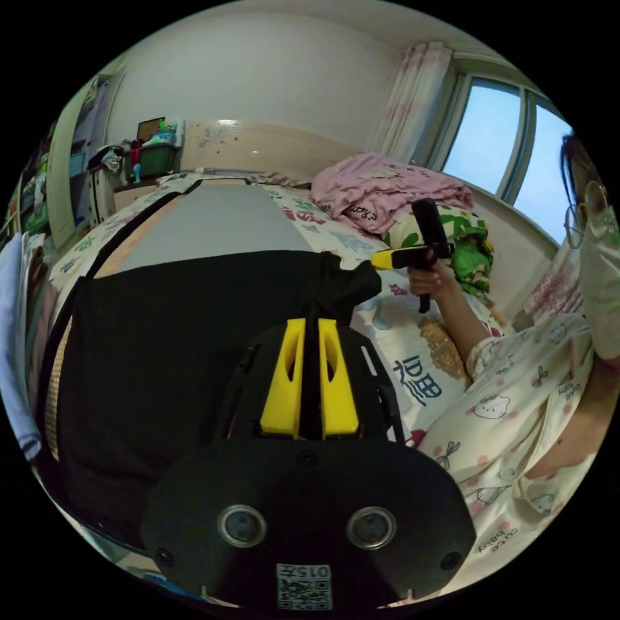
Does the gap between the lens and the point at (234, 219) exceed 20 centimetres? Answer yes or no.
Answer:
Yes
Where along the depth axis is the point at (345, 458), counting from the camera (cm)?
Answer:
Approx. 4.5 centimetres
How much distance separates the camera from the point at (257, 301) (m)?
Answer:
Approx. 0.253 metres
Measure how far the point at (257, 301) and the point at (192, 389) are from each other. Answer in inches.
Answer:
Approx. 5.7 inches
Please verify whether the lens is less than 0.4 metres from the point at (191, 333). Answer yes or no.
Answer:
Yes
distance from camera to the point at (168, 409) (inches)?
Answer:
Approx. 5.1 inches
